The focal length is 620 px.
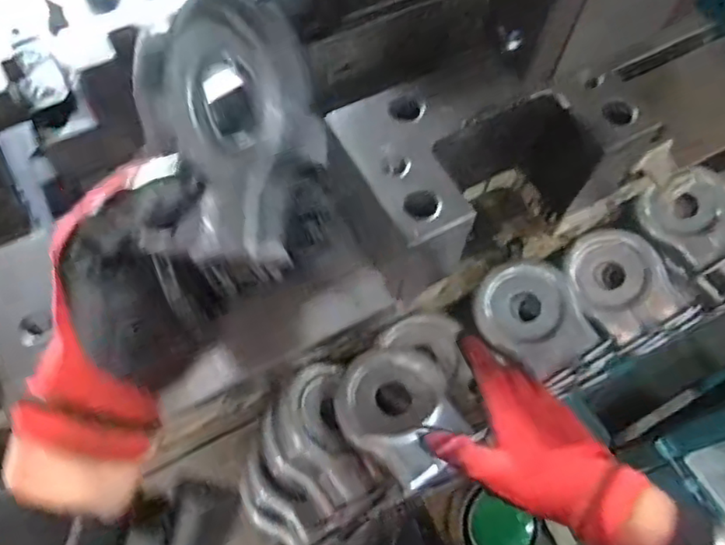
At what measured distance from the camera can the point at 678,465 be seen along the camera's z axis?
2.681 feet

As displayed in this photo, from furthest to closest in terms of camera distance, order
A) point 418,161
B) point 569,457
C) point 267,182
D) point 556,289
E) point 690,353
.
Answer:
1. point 690,353
2. point 556,289
3. point 418,161
4. point 569,457
5. point 267,182

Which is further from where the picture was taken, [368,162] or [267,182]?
[368,162]

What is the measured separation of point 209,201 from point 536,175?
0.375 meters

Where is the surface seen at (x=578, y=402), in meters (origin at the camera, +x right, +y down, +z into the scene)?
(0.352, 0.213, 1.008)

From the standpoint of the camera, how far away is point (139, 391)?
0.937 feet

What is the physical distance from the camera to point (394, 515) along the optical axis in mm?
580

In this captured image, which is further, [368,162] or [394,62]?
[394,62]

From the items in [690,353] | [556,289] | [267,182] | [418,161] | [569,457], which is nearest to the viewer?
[267,182]

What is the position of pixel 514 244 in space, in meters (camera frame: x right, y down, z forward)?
(0.158, -0.029, 0.640)

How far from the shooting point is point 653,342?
606 millimetres

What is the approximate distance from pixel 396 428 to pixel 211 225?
0.954ft

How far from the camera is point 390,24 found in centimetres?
57.4

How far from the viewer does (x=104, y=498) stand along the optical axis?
0.273 metres

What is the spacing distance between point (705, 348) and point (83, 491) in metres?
1.711

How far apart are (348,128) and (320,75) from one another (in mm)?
142

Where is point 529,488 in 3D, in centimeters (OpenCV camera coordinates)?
(11.2, 14.5, 41.5)

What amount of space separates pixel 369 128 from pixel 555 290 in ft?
0.797

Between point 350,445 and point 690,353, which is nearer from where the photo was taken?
point 350,445

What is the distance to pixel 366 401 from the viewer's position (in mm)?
529

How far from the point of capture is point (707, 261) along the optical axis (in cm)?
62.6

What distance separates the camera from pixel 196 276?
30.2 cm

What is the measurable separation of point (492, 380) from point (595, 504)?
0.108 m
